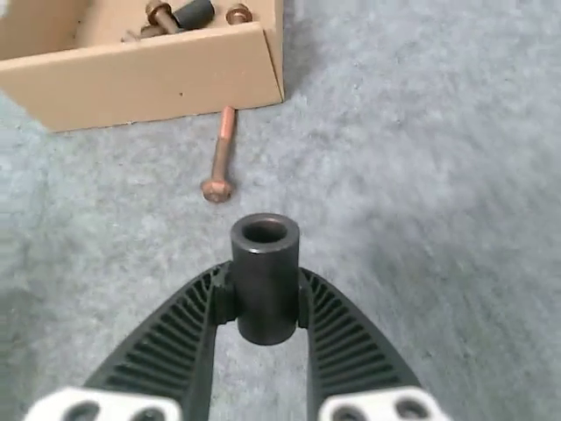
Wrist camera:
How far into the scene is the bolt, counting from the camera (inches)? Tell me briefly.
It's roughly 10.3 in from the lens.
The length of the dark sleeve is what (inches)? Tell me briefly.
It comes to about 1.7 in.
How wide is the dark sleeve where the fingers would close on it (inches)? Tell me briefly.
0.8 in wide.
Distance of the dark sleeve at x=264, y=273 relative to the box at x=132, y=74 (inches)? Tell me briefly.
approx 7.9 in
